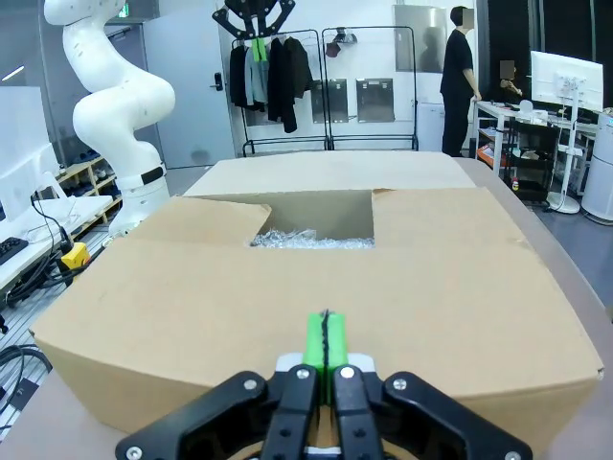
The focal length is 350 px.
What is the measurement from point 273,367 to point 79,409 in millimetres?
230

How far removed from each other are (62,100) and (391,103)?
352.0 centimetres

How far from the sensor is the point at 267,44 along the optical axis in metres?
3.392

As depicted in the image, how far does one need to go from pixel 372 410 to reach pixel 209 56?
3.990 meters

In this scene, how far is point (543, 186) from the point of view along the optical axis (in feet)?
7.561

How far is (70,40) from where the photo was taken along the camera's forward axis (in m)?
0.548

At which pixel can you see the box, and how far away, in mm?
[383, 287], 194 mm

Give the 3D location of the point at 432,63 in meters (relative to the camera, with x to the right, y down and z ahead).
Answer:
(1.389, -1.940, 3.279)

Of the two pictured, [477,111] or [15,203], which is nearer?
[15,203]

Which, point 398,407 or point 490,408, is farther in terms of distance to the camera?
point 490,408

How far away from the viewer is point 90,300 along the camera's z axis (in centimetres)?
20.1

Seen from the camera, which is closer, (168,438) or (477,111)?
(168,438)

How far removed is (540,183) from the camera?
235.4cm

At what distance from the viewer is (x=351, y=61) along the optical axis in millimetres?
3460

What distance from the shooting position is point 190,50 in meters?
3.309

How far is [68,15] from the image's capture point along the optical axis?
503mm

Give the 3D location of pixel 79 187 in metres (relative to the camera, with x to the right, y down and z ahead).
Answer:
(-2.166, -0.488, 2.721)

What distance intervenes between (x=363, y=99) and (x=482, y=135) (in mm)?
1439
